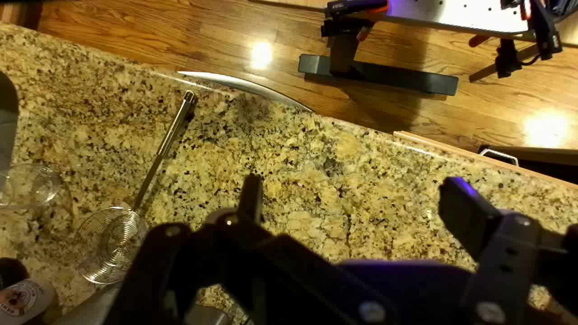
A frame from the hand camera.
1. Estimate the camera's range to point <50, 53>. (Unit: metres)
Approximately 0.618 metres
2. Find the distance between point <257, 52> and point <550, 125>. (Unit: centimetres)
Approximately 133.2 centimetres
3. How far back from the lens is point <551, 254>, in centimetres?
Approximately 11.2 centimetres
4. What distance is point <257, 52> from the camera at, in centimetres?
Approximately 159.4 centimetres
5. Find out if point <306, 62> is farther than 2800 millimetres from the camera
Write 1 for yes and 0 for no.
0
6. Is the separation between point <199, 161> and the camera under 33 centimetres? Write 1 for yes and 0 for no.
0
